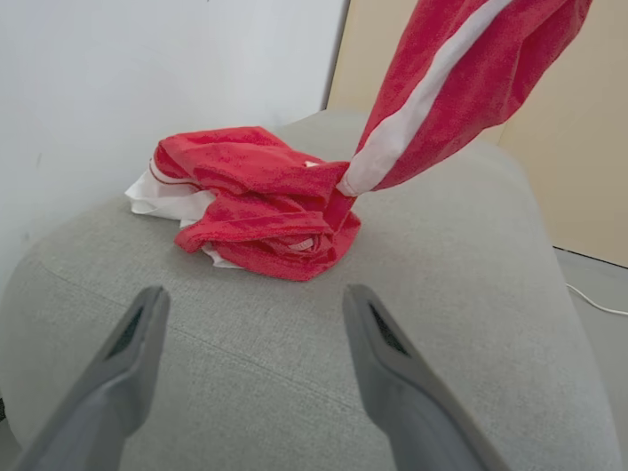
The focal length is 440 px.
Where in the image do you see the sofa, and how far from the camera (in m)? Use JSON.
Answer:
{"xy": [274, 429], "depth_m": 0.299}

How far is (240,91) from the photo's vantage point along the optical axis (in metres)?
0.94

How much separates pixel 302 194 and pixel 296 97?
100.6cm

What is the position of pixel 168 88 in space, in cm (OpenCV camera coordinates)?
(-23.8, -24.2, 69.6)

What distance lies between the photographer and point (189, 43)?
2.337 ft

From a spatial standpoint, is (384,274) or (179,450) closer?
(179,450)

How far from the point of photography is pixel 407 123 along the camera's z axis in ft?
1.01

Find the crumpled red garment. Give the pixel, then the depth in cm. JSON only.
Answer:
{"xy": [253, 201], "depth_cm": 35.8}

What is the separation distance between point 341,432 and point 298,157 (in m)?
0.23

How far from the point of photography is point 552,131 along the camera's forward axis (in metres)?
1.44

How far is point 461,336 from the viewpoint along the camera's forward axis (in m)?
0.36

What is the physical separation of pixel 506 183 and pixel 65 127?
0.65 metres

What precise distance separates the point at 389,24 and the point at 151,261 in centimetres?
129.9

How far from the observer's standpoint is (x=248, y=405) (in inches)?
11.98

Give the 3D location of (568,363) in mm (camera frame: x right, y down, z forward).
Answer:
(207, 106, 378)

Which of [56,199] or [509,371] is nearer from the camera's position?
[509,371]

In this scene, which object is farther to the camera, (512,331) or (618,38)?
(618,38)

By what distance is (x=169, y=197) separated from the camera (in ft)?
1.37

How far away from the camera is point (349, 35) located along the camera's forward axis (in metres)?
1.46
